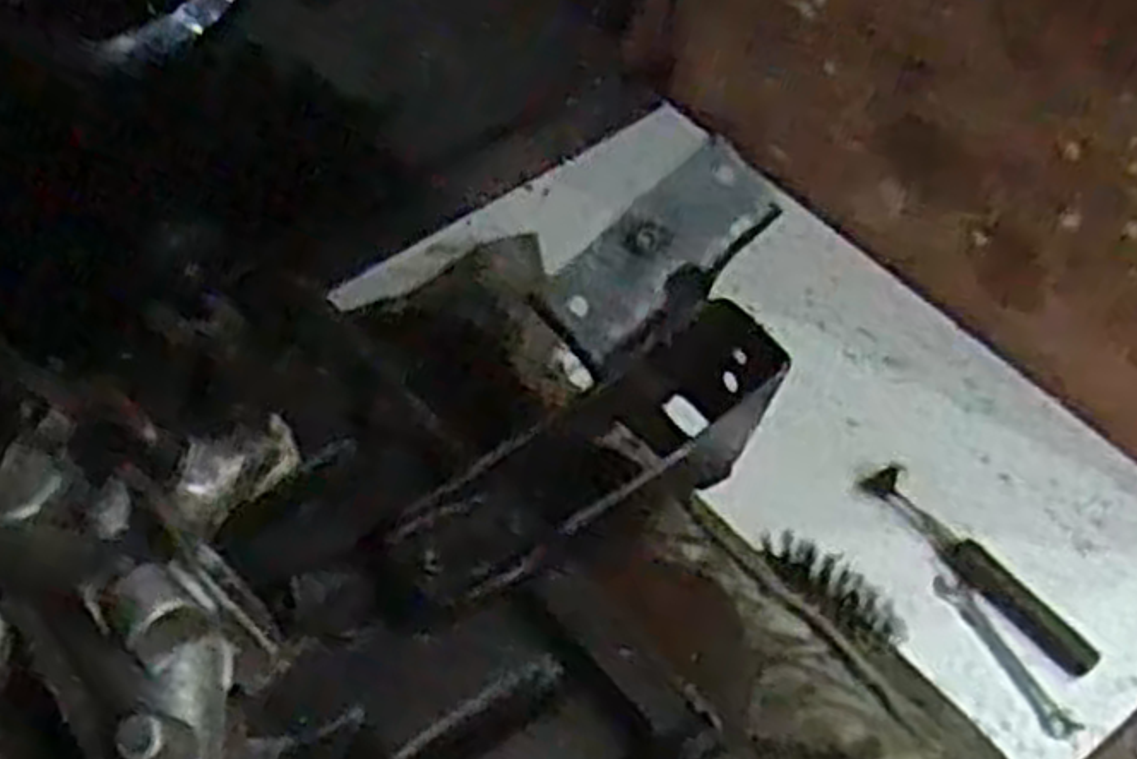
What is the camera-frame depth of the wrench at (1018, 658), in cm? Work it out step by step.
Edges: (942, 575), (1063, 742)
Physical size across the view ~ 12.7 cm
Apparent size = sqrt((1063 - 942)**2 + (742 - 575)**2) = 206 px
Focal length ~ 1280 px
Depth = focal length * physical size / apparent size = 1280 * 12.7 / 206 = 78.9 cm
